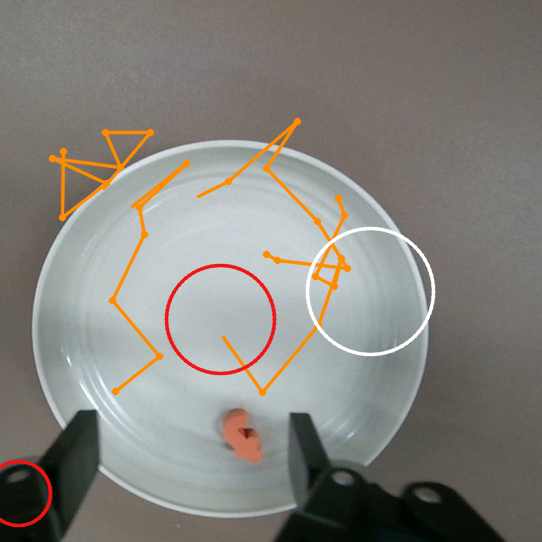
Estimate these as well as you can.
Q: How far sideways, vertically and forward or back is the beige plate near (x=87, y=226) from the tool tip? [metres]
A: left by 0.057 metres / up by 0.076 metres / forward by 0.062 metres
